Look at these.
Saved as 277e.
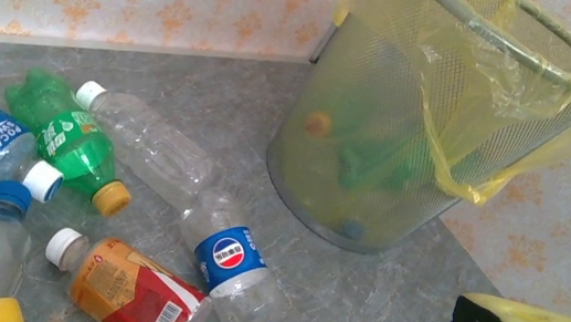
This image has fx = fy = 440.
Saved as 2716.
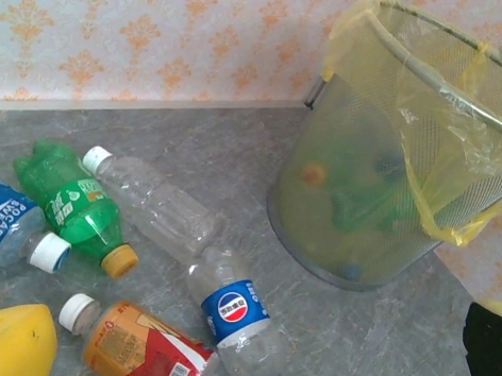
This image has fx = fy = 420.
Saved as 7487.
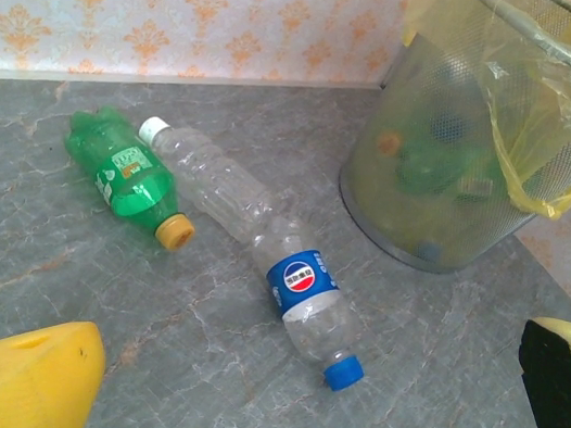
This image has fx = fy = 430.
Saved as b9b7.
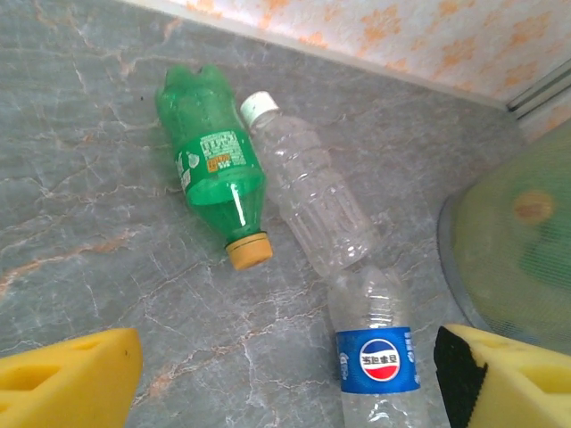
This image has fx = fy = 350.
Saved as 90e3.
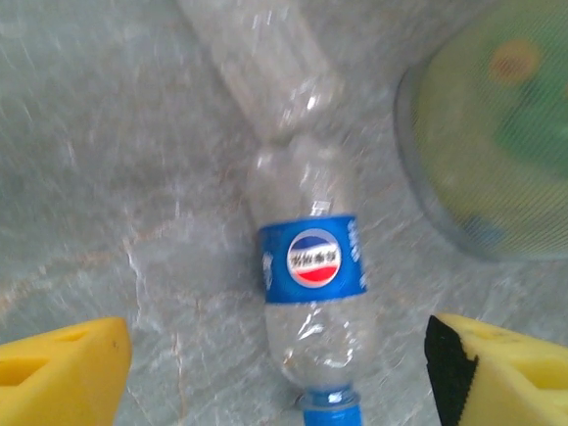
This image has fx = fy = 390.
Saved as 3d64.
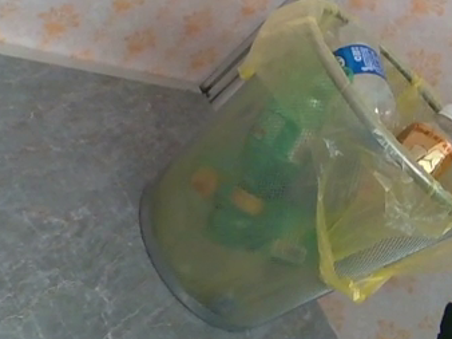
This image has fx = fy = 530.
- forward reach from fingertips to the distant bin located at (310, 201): 30.3 cm.
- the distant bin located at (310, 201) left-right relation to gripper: Right.
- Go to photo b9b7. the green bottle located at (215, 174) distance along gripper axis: 16.2 cm.
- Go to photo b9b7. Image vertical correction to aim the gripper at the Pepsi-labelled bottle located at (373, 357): Down.
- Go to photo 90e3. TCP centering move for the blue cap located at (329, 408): 2.8 cm to the right / 10.9 cm down.
